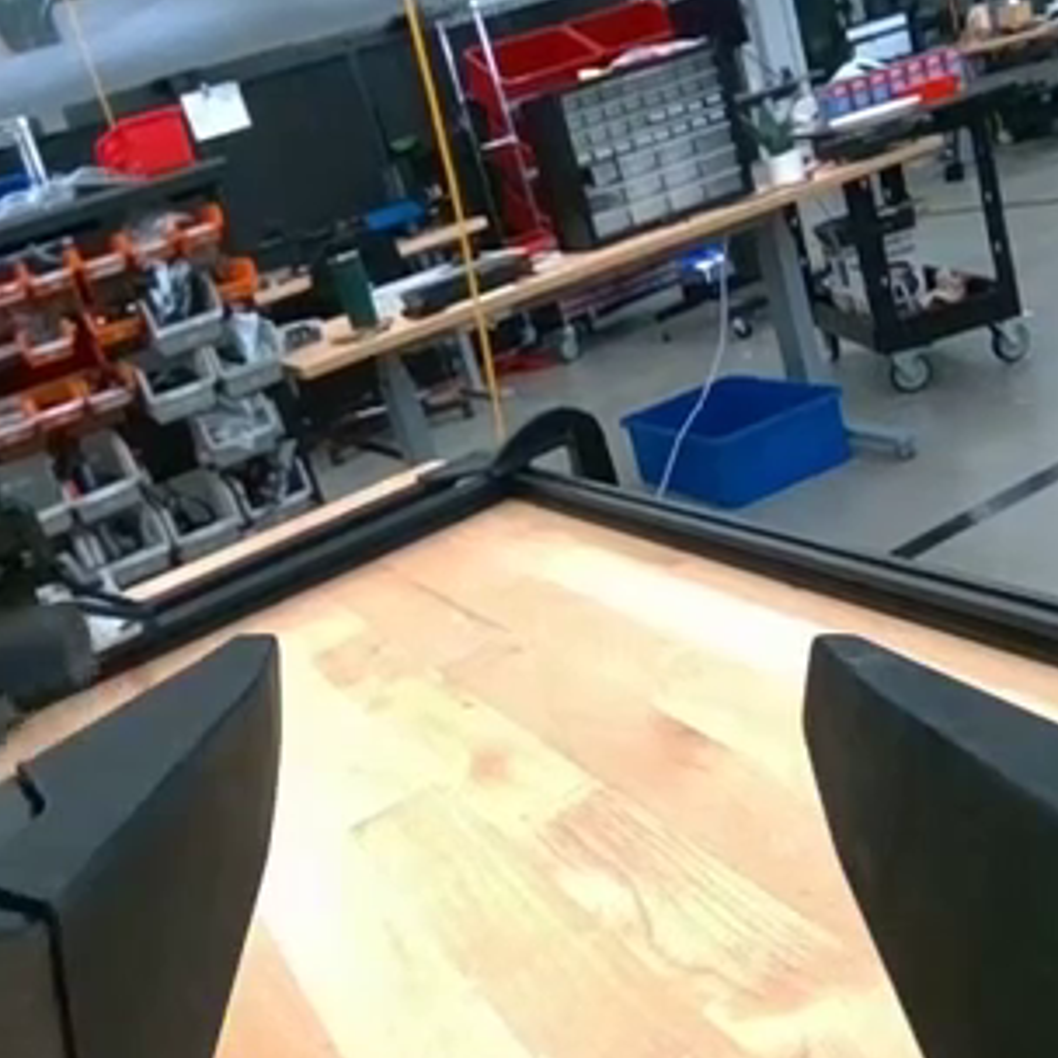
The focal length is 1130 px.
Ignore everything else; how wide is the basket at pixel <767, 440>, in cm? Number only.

53.5

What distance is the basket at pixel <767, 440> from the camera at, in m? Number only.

2.871

